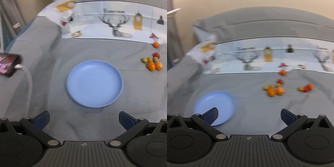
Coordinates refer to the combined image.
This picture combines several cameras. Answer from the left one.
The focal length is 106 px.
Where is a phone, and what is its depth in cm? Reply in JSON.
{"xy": [4, 64], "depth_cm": 25.4}
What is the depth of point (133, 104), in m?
0.33
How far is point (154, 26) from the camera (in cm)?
48.5
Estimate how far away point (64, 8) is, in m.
0.46
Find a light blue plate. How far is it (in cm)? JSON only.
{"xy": [94, 83], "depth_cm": 38.0}
